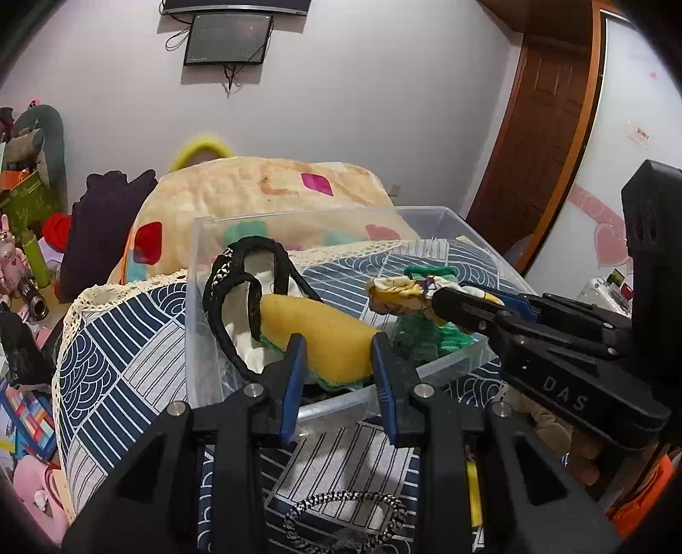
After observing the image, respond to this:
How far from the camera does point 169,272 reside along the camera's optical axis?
1.382 ft

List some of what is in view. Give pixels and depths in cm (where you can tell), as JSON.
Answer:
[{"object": "yellow-and-white printed cloth", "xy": [396, 294], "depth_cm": 15.1}, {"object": "yellow sponge", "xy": [315, 336], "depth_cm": 12.0}, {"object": "clear plastic bin", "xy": [196, 308]}, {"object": "wooden door", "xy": [541, 136], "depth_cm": 133.5}, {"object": "black-and-white braided band", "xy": [345, 520]}]

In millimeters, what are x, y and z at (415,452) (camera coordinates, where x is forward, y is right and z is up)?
(146, 51, -122)

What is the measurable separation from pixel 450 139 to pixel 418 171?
1.259ft

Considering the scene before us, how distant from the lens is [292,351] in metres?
0.10

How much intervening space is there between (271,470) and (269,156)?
1469 millimetres

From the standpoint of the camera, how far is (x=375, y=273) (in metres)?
0.28

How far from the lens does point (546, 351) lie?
0.238 feet

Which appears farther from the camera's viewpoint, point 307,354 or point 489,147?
point 489,147

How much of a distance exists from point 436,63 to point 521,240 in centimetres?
138.4

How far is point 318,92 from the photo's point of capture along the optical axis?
1.16m

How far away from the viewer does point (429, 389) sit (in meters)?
0.08

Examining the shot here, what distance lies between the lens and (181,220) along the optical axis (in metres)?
0.45

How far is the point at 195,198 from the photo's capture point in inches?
20.15

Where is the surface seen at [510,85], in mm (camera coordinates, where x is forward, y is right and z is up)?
(1419, 1418, 1602)

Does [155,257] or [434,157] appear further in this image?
[434,157]

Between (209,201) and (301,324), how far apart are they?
51.5cm

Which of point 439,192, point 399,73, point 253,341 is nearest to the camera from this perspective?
point 253,341
